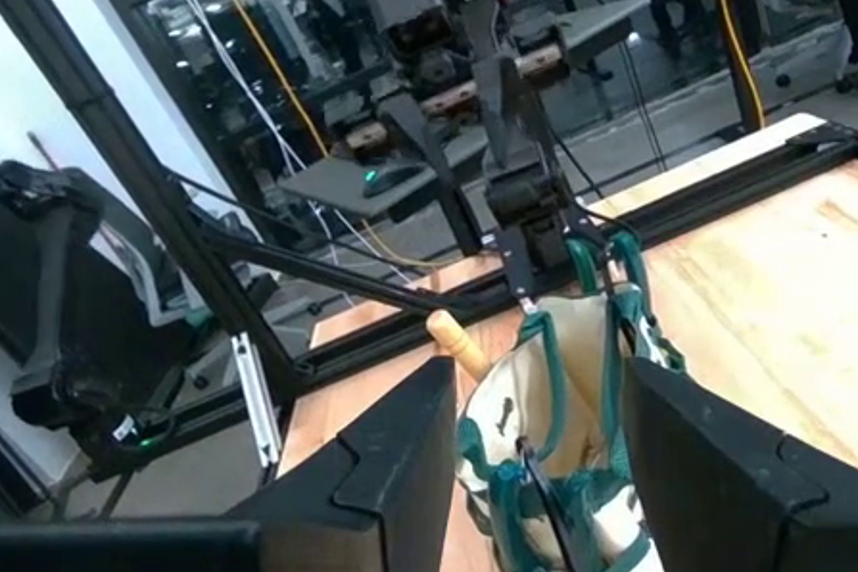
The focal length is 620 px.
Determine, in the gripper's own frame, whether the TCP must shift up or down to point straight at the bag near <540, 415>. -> down
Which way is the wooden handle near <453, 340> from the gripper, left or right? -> left
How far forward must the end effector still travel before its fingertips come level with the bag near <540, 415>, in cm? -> 22.4
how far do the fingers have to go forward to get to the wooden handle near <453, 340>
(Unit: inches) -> 10.6
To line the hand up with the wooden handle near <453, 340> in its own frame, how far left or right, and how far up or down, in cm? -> 3.6 left / 12.7 down
